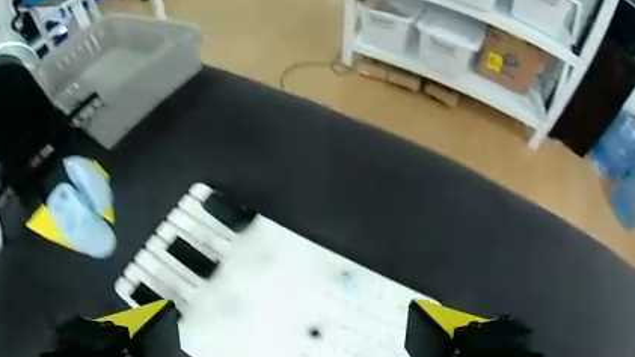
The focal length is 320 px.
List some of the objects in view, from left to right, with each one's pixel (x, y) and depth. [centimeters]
- gray plastic bin: [133, 64], 53.0 cm
- white storage box: [448, 42], 123.1 cm
- brown cardboard box: [509, 61], 122.8 cm
- white storage shelf: [528, 109], 127.4 cm

